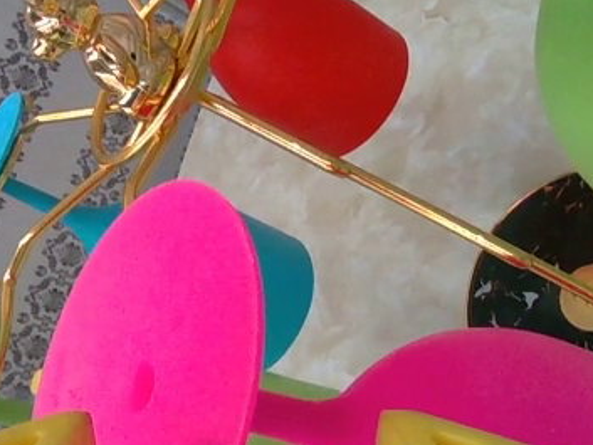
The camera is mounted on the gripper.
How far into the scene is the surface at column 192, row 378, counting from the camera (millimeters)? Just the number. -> 106
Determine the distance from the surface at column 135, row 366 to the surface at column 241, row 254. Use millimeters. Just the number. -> 33
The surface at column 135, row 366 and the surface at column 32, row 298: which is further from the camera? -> surface at column 32, row 298
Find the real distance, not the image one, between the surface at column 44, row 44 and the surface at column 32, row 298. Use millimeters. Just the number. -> 660
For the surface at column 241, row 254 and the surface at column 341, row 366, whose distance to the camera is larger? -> surface at column 341, row 366
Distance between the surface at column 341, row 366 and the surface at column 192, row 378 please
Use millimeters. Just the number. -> 411
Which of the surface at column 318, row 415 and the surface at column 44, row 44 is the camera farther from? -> surface at column 44, row 44
